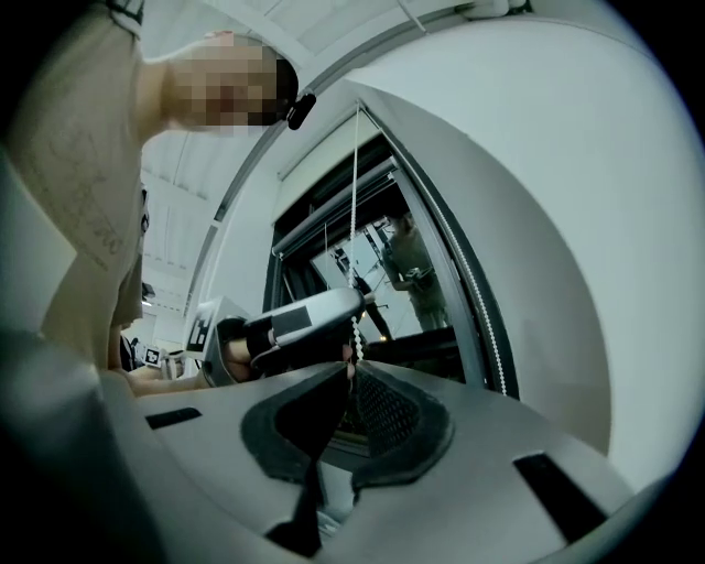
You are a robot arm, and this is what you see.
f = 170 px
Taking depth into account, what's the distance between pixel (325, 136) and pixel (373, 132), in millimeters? About 497 mm.
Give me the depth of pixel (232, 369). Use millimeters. Close to 120 mm.
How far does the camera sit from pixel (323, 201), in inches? Pixel (323, 201) sits about 49.8 in away.
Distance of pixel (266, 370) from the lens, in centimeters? The camera is 13.1 cm from pixel (266, 370).
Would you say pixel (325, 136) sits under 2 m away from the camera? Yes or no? yes
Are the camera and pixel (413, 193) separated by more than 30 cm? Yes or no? yes
